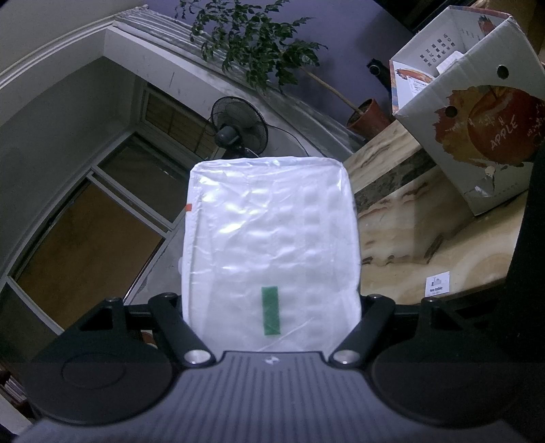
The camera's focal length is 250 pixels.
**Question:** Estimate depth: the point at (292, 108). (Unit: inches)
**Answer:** The camera is 59.4 inches from the point at (292, 108).

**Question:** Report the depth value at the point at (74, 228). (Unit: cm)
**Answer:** Roughly 215.4 centimeters from the viewpoint.

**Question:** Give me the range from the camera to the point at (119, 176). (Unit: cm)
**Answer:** The depth is 265.3 centimeters.

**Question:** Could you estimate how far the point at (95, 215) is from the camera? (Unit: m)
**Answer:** 2.320 meters or so.

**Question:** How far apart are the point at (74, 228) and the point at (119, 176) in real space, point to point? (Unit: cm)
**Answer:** I get 86.1 centimeters.

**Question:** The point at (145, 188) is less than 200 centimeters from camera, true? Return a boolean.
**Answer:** False

